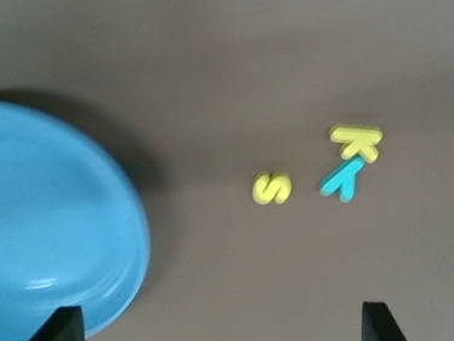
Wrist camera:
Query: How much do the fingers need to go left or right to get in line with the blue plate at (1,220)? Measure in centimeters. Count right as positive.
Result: -16.9
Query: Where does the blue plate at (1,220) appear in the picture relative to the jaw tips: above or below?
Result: above
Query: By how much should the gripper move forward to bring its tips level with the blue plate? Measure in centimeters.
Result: 16.6
